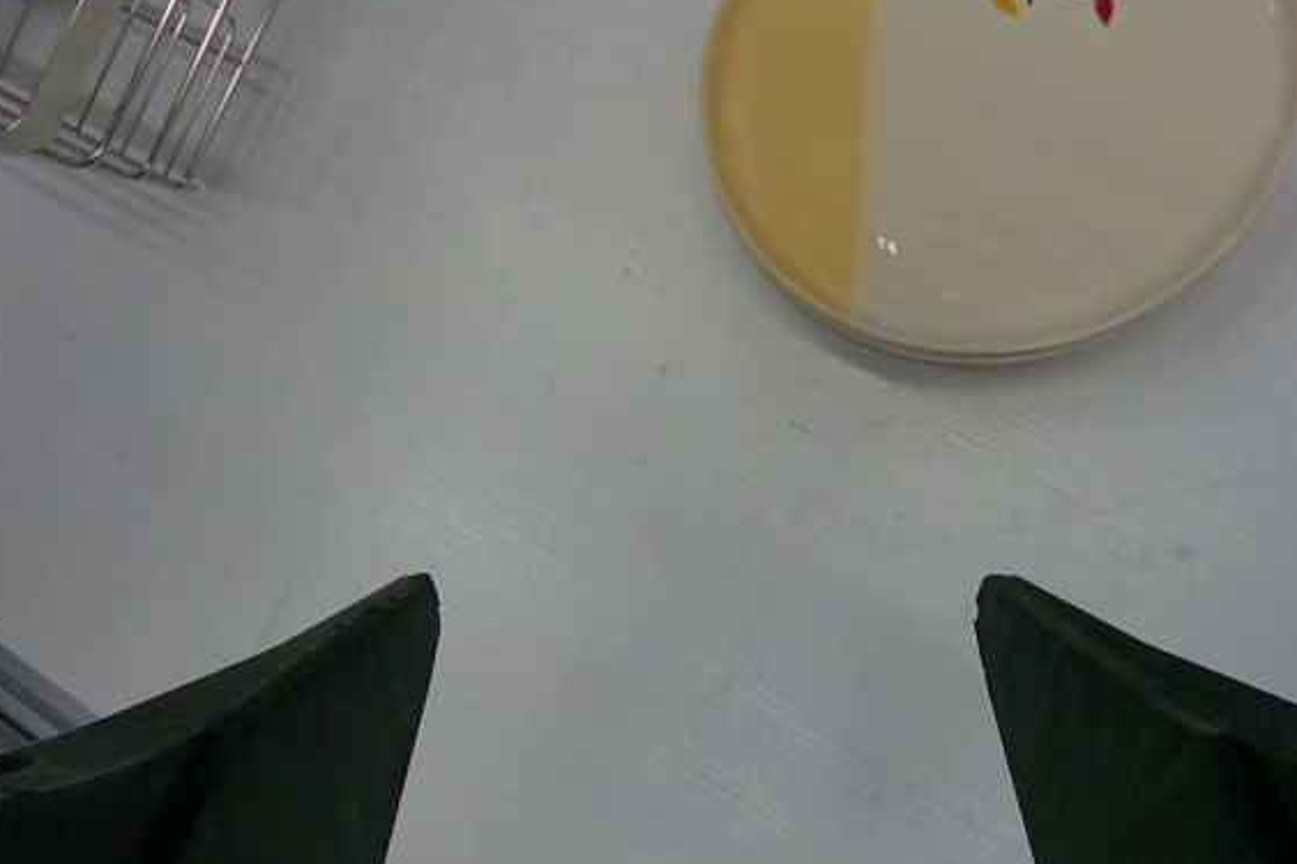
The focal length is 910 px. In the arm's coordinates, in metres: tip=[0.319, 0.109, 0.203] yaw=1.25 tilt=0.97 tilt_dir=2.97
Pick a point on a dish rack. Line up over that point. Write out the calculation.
Dish rack: pixel (65, 38)
Spot straight below the gripper: (820, 579)
Offset right in the picture ≈ -0.253 m
Offset up in the picture ≈ 0.193 m
Picture right, in the arm's axes = (cos(yaw), sin(yaw)) = (cos(1.25), sin(1.25)) = (0.315, 0.949)
Picture up, in the arm's axes = (-sin(yaw), cos(yaw)) = (-0.949, 0.315)
Move = offset right × picture right + offset up × picture up = -0.253 × (0.315, 0.949) + 0.193 × (-0.949, 0.315) = (-0.263, -0.179) m
New position = tip + move = (0.319, 0.109) + (-0.263, -0.179) = (0.056, -0.070) m
Distance to move = √((-0.263)² + (-0.179)²) = 0.318 m
Already lined up (within 0.02 m)? 0.318 ≥ 0.02, so no
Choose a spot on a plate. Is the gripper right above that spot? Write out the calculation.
Plate: pixel (996, 118)
Spot straight below the gripper: (820, 579)
Offset right in the picture ≈ 0.070 m
Offset up in the picture ≈ 0.163 m
Picture right, in the arm's axes = (cos(yaw), sin(yaw)) = (cos(1.25), sin(1.25)) = (0.315, 0.949)
Picture up, in the arm's axes = (-sin(yaw), cos(yaw)) = (-0.949, 0.315)
Move = offset right × picture right + offset up × picture up = 0.070 × (0.315, 0.949) + 0.163 × (-0.949, 0.315) = (-0.133, 0.118) m
New position = tip + move = (0.319, 0.109) + (-0.133, 0.118) = (0.186, 0.227) m
Distance to move = √((-0.133)² + 0.118²) = 0.178 m
Lined up (within 0.02 m)? 0.178 ≥ 0.02, so no
